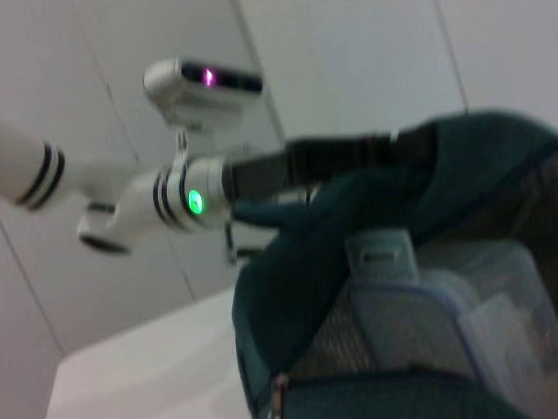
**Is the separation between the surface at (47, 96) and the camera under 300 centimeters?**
yes

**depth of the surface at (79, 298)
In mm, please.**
The depth is 1499 millimeters.

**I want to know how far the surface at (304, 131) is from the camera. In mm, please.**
Somewhere near 1329 millimeters.

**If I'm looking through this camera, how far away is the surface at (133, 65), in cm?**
Somewhere near 139.9 centimeters.

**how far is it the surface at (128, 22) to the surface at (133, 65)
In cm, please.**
Close to 10.2 centimeters.

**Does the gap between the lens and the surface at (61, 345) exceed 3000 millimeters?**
no

